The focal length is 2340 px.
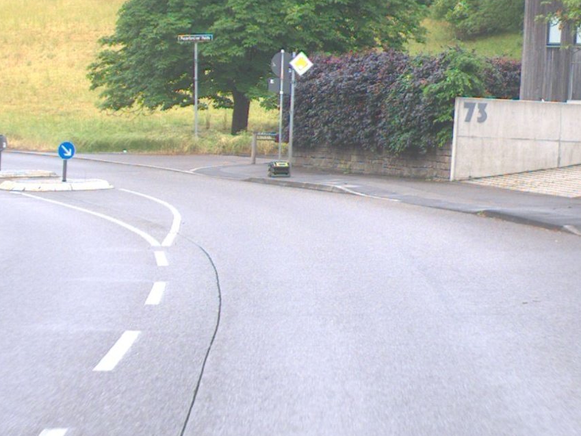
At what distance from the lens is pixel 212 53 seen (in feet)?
255

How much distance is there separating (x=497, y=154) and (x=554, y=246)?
21.5 m

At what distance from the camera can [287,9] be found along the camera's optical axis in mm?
77091

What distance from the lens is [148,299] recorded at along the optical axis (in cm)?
2125

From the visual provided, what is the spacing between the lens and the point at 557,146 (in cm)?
5184

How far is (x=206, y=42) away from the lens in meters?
78.1

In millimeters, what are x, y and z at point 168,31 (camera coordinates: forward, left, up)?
(77245, 4013, 6117)

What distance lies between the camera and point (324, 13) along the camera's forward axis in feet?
254

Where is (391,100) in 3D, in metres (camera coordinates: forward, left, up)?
(55.47, -2.39, 2.77)

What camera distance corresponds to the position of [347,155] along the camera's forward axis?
5927 centimetres

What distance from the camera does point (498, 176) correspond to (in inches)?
2011

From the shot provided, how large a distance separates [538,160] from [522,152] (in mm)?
421

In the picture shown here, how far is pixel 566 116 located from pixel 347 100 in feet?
27.4

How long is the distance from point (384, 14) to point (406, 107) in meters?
25.8

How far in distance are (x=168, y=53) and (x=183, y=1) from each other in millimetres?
2066

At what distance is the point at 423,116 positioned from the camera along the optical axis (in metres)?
53.2

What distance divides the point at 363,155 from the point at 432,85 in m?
5.88

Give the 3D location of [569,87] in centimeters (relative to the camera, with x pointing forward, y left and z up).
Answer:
(6039, -719, 334)
